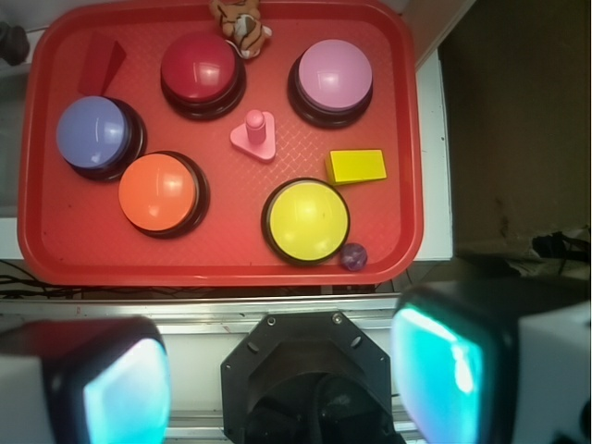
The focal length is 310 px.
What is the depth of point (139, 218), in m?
0.273
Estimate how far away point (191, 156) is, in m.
0.307
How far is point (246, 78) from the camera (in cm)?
30.9
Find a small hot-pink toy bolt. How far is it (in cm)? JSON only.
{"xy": [255, 135], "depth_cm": 26.9}
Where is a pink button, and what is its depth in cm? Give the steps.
Location: (334, 79)
Edge pixels: (294, 75), (372, 75)
Apparent span = 372 - 294 = 78 px
Physical span ≈ 7.3 cm
Distance from the camera = focal length × physical span / apparent span = 310 × 7.3 / 78 = 29.0 cm
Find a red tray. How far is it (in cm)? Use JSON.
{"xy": [55, 249], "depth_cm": 29.6}
